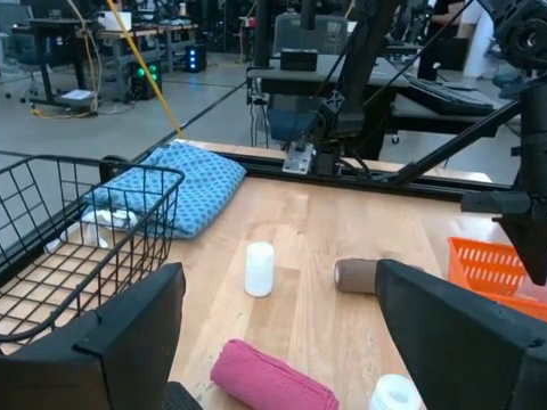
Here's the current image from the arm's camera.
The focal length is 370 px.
Depth reading at the surface at 527,162 (mm)? Reply in plain English. -> The depth is 398 millimetres.
whether the surface at 219,259 is farther from the viewer than the surface at 218,121
Reply YES or NO. -> NO
How far from the camera would you say the surface at 270,46 is (mm)? Reply in plain English. -> I'd say 1183 millimetres.
